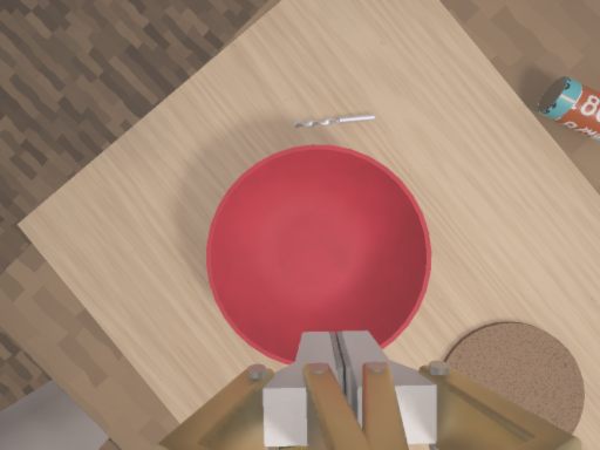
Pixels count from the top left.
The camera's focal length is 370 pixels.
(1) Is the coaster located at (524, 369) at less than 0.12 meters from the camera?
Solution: No
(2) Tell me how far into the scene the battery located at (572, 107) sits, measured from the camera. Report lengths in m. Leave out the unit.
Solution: 0.238
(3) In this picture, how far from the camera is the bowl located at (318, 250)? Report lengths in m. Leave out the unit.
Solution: 0.264
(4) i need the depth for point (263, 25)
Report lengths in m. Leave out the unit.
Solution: 0.266
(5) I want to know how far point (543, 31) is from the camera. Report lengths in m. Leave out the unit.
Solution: 0.262
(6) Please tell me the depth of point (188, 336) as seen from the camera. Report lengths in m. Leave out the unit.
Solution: 0.272
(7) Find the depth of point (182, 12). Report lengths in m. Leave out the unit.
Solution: 1.049
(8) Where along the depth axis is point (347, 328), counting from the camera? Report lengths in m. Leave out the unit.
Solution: 0.248
